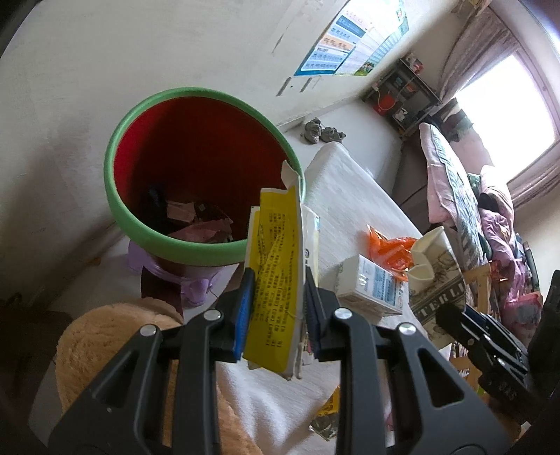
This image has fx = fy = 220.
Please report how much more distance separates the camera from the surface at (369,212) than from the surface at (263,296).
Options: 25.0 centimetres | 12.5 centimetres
25.0 centimetres
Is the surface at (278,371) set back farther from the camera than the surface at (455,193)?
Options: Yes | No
No
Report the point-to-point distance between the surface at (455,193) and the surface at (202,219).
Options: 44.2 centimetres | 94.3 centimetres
94.3 centimetres
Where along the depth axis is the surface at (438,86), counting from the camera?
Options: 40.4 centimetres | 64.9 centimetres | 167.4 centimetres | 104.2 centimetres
167.4 centimetres
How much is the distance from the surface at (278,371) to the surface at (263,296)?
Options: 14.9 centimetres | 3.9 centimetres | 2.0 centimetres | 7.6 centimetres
3.9 centimetres
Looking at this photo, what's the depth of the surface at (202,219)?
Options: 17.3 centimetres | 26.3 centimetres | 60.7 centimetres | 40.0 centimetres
40.0 centimetres
